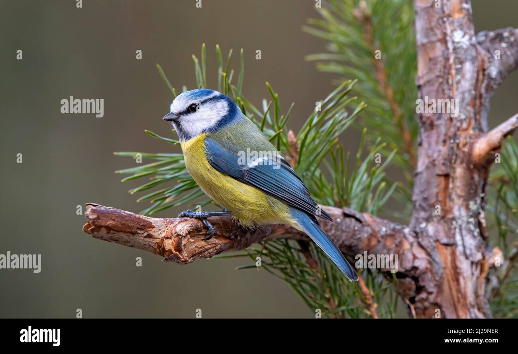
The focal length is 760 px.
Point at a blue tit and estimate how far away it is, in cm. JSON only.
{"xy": [243, 171], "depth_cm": 34.0}
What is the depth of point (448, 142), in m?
0.32
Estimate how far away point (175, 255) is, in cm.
27.7
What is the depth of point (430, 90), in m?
0.33
